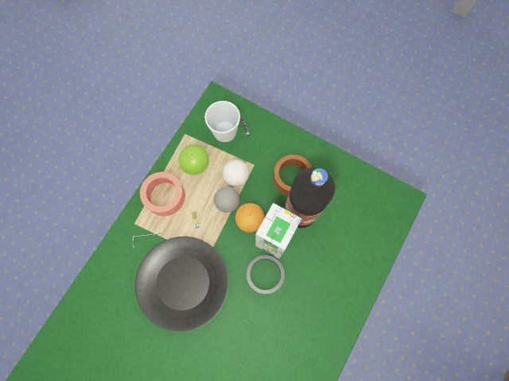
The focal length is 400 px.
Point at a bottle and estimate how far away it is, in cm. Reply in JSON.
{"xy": [310, 194], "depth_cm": 77.9}
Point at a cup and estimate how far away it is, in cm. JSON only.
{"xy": [223, 120], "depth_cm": 109.6}
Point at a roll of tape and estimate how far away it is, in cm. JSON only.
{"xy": [285, 163], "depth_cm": 104.3}
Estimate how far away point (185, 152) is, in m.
1.008
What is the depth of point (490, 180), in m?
1.702
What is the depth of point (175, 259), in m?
1.002
